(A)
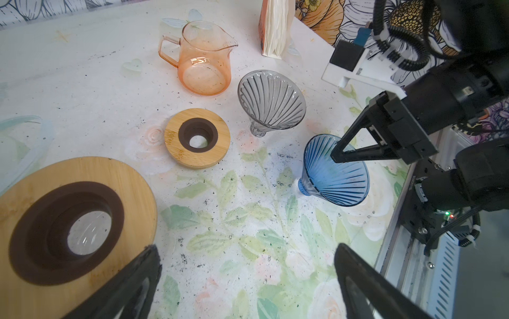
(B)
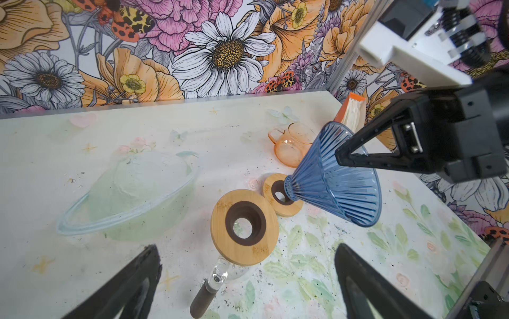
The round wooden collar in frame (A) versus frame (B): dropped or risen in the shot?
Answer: risen
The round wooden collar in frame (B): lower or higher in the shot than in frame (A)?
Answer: lower
